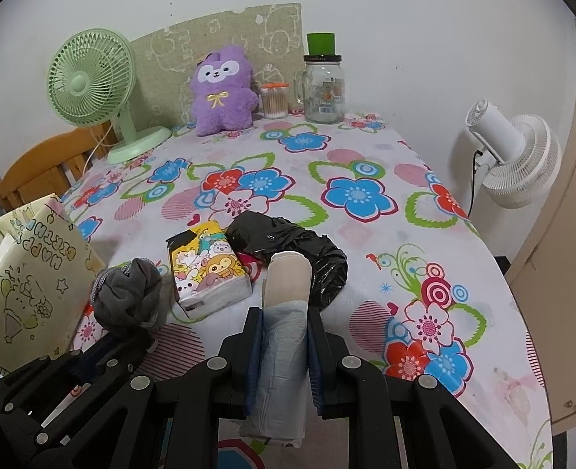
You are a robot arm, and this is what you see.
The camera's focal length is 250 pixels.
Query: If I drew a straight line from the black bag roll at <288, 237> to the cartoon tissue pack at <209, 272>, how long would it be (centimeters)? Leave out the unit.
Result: 5.9
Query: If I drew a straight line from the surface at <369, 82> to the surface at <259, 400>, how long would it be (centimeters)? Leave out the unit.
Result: 65.4
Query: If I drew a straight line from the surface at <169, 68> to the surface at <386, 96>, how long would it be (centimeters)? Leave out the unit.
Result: 55.0
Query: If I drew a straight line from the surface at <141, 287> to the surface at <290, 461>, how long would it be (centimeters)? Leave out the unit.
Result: 14.0
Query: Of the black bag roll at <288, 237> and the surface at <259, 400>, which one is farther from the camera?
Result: black bag roll at <288, 237>
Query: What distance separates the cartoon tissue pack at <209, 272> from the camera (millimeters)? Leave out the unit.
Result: 163
